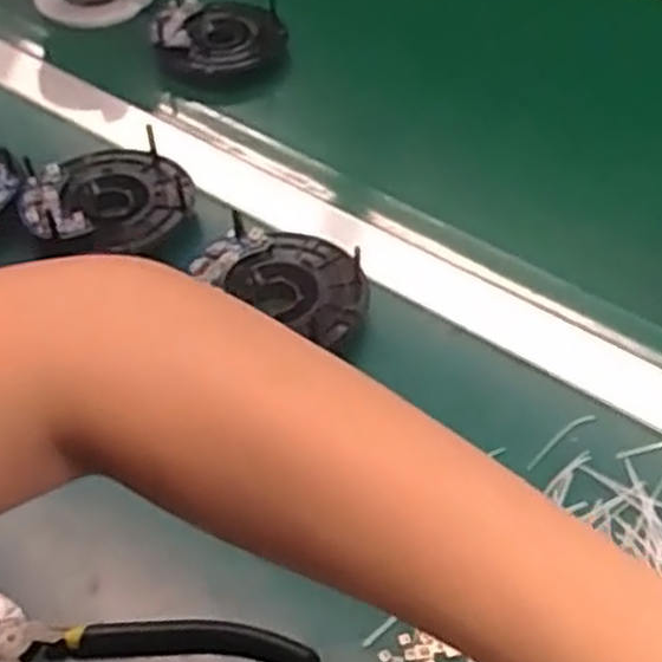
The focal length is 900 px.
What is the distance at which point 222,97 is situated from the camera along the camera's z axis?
0.686m

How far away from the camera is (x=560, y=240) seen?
1029 mm

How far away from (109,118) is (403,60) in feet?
1.421

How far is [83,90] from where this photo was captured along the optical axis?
690 mm

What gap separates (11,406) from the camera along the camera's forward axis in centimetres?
22.8

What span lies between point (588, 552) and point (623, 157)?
31.28 inches

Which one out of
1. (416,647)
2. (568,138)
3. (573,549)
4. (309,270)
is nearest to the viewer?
(573,549)

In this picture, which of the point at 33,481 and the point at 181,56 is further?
the point at 181,56

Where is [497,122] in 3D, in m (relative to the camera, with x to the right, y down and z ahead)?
(0.186, -0.232, 0.997)

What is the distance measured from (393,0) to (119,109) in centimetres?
43.2

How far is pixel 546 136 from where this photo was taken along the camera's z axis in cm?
98.0

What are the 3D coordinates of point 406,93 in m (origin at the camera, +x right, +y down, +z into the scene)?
(0.088, -0.274, 1.044)

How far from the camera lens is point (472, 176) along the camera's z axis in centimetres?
105.5

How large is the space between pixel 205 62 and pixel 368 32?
1.237ft

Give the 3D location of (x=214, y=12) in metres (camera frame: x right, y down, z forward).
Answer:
(-0.091, -0.251, 0.721)

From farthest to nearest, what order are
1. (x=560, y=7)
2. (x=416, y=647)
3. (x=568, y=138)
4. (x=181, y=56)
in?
(x=568, y=138), (x=560, y=7), (x=181, y=56), (x=416, y=647)

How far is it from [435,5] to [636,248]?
34.2 cm

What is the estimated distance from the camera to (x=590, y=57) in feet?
2.963

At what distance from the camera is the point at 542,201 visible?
1017mm

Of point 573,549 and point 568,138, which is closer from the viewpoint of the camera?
point 573,549

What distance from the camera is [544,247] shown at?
3.414ft

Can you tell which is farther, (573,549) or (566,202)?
(566,202)

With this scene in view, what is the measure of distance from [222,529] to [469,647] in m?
0.071
